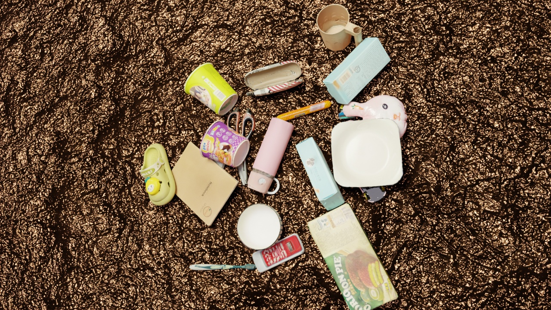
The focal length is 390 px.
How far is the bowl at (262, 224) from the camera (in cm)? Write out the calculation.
Opposite edges: (259, 203), (259, 249)
True size parallel to the image plane: about 12.0 cm
Size in pixels = 249 - 203 = 46 px
Depth = focal length * true size / size in pixels = 390 * 12.0 / 46 = 101.7 cm
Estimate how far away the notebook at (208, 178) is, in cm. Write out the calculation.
Opposite edges: (176, 163), (224, 204)
True size parallel to the image plane: about 17.7 cm
Size in pixels = sqrt((224 - 176)^2 + (204 - 163)^2) = 63 px
Depth = focal length * true size / size in pixels = 390 * 17.7 / 63 = 109.6 cm
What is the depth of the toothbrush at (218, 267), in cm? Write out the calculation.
Opposite edges: (189, 266), (256, 266)
True size parallel to the image plane: about 17.8 cm
Size in pixels = 256 - 189 = 67 px
Depth = focal length * true size / size in pixels = 390 * 17.8 / 67 = 103.6 cm
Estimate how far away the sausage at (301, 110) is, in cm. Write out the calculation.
Opposite edges: (279, 118), (331, 102)
True size parallel to the image plane: about 14.8 cm
Size in pixels = sqrt((331 - 279)^2 + (118 - 102)^2) = 54 px
Depth = focal length * true size / size in pixels = 390 * 14.8 / 54 = 106.9 cm
